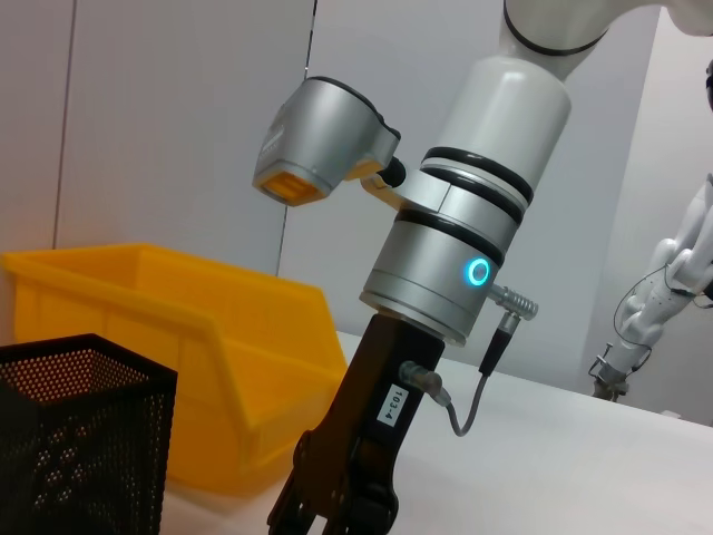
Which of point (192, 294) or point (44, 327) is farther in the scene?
point (192, 294)

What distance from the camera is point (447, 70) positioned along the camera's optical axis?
821 millimetres

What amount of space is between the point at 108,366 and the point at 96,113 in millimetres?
253

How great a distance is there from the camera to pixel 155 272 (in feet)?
1.907

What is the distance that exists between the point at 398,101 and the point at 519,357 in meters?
0.350

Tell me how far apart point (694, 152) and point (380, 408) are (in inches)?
87.27

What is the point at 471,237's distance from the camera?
33.7 centimetres

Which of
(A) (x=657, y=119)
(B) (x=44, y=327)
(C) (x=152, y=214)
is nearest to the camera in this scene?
(B) (x=44, y=327)

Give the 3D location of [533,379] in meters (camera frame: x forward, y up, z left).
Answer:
(0.839, -0.134, -0.227)

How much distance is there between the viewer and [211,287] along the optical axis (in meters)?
0.559

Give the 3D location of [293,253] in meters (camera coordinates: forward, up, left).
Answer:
(0.904, 0.023, 0.074)

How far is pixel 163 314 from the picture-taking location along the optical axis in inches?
16.61

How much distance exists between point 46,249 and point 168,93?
18.6 cm

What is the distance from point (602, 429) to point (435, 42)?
1.570 ft

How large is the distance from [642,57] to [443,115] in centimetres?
22.7

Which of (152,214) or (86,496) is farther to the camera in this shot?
(152,214)

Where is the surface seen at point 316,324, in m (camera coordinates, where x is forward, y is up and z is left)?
(0.523, -0.042, 0.025)

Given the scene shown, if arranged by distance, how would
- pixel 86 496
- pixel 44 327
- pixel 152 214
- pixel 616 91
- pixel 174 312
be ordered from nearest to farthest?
1. pixel 86 496
2. pixel 174 312
3. pixel 44 327
4. pixel 152 214
5. pixel 616 91

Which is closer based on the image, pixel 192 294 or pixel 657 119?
pixel 192 294

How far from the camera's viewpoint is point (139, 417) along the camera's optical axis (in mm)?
321

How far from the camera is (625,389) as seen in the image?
1.984m

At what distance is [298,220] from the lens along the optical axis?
0.896 meters

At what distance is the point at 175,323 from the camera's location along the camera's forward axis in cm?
41.9
